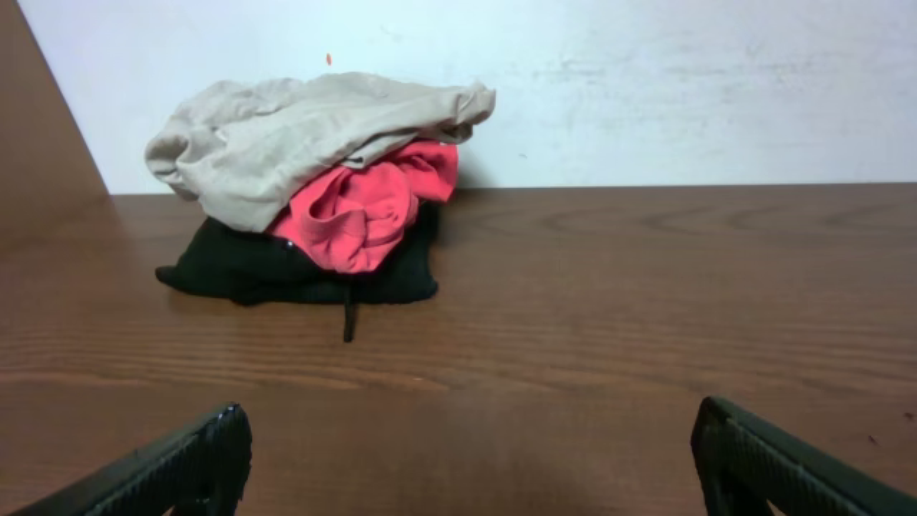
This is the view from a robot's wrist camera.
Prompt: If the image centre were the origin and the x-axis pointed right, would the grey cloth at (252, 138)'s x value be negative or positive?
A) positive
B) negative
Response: B

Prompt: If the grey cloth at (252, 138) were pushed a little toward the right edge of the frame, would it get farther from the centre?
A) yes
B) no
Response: B

